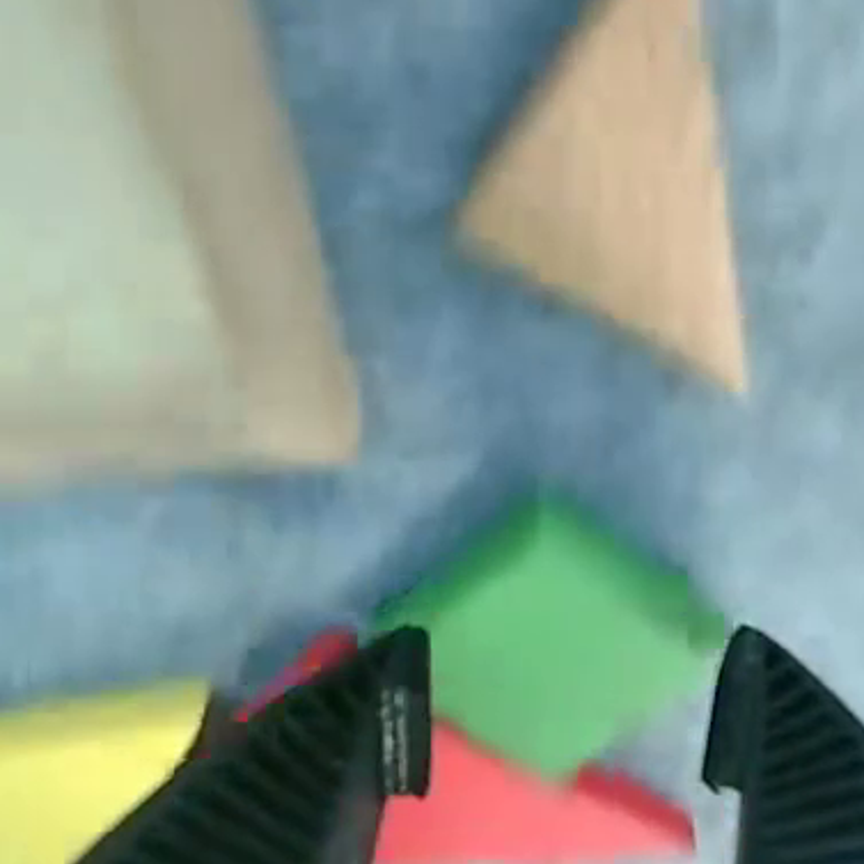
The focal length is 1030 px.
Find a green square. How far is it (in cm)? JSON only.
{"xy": [537, 615], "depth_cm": 12.6}
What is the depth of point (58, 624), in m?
0.139
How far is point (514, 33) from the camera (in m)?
0.089
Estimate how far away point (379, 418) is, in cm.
11.7
